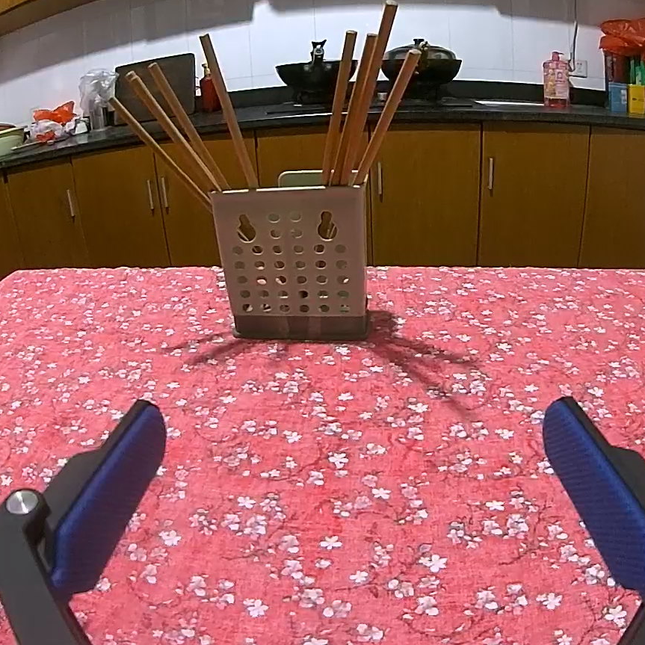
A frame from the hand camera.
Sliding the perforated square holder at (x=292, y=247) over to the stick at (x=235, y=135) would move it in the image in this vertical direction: up.
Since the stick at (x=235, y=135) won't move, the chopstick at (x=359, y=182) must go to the left in the image to meet it.
